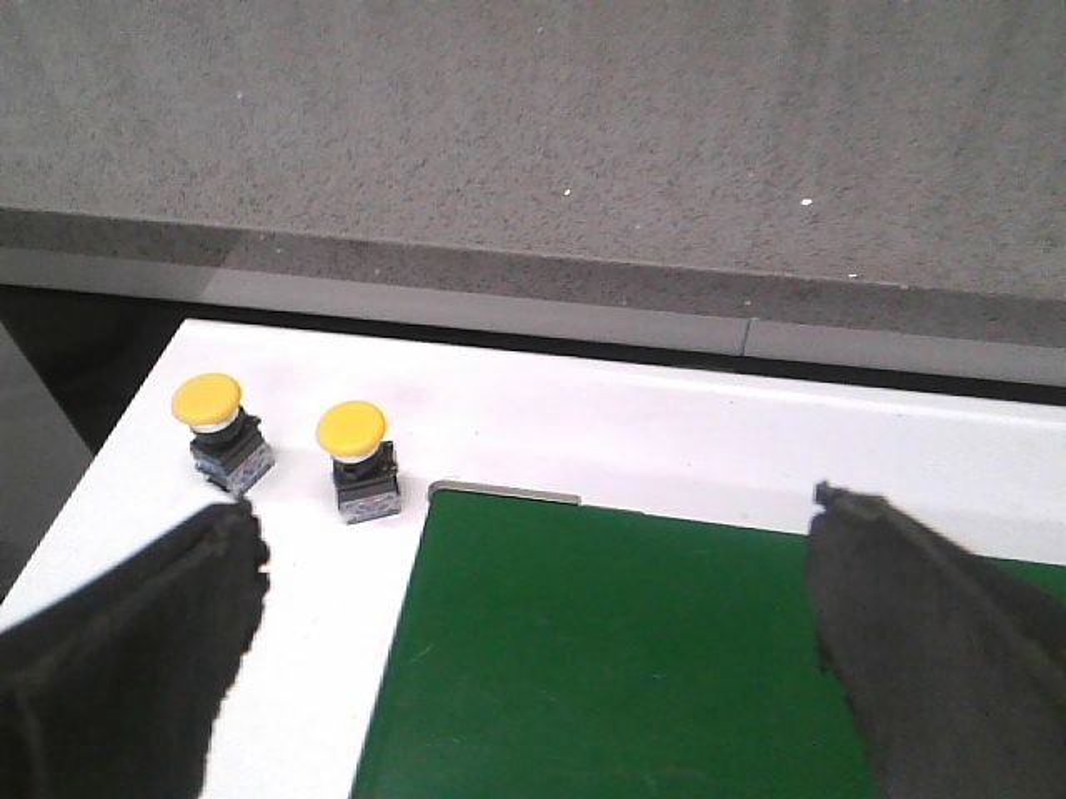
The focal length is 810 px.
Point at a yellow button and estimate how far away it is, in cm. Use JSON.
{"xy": [353, 425], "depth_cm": 44.7}
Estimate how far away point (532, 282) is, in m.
0.533
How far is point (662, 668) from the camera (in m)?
0.361
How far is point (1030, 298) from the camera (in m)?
0.481
